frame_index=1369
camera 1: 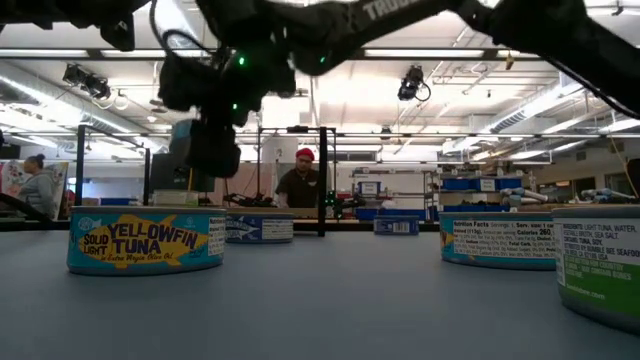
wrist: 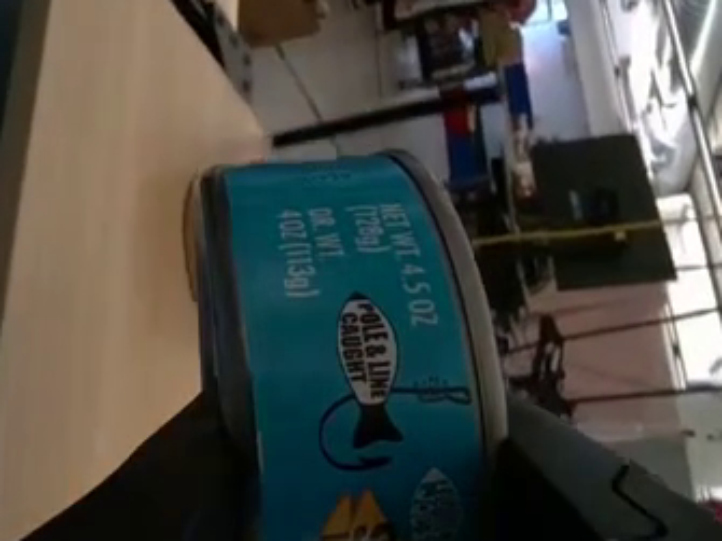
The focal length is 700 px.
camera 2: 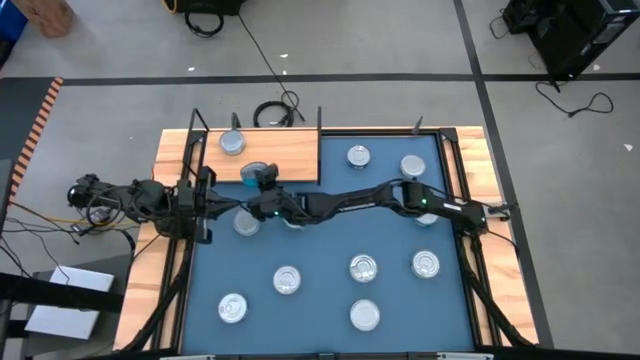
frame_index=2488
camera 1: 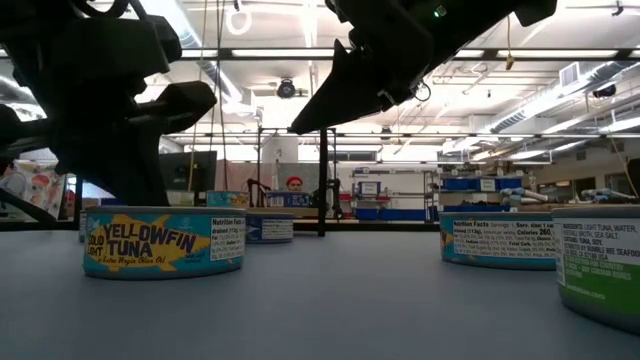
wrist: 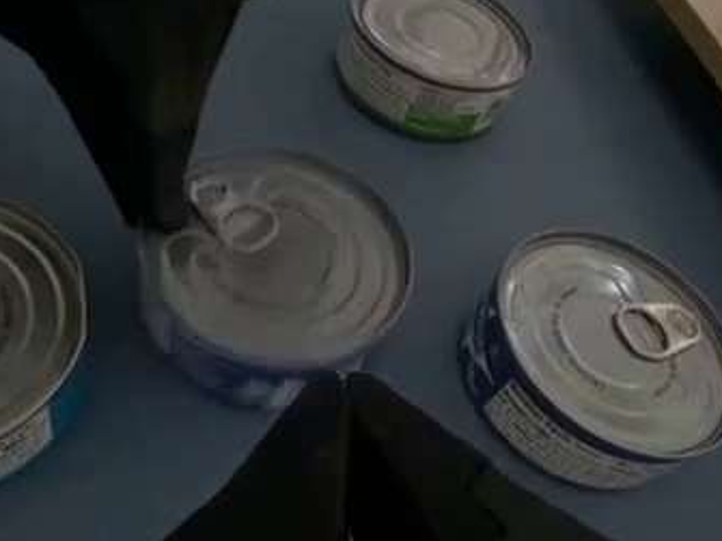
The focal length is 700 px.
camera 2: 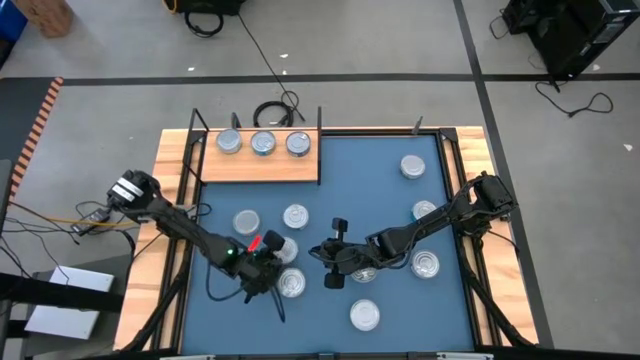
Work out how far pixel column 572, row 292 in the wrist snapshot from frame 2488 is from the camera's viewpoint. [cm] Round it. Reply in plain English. Pixel column 572, row 292 in the wrist snapshot from frame 2488 sits about 25 centimeters away.
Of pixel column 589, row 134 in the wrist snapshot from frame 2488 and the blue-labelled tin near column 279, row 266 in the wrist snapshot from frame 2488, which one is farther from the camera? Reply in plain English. Pixel column 589, row 134 in the wrist snapshot from frame 2488 is farther.
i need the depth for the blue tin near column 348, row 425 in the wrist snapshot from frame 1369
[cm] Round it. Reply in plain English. 8 centimeters.
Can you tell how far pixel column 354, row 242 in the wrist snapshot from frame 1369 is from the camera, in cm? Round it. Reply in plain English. About 9 centimeters.
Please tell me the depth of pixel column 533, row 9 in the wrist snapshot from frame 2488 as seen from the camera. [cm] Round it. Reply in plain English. About 42 centimeters.
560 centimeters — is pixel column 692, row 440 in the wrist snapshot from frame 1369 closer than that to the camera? Yes.
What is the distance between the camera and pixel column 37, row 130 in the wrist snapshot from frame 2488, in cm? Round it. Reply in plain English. That's 26 centimeters.
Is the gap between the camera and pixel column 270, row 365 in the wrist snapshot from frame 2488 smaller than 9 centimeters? No.
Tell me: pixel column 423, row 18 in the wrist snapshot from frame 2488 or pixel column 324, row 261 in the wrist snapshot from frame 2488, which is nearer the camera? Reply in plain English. Pretty sure it's pixel column 324, row 261 in the wrist snapshot from frame 2488.
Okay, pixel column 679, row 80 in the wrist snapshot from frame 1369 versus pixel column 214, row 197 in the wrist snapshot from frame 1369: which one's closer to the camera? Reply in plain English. The nearer one is pixel column 214, row 197 in the wrist snapshot from frame 1369.
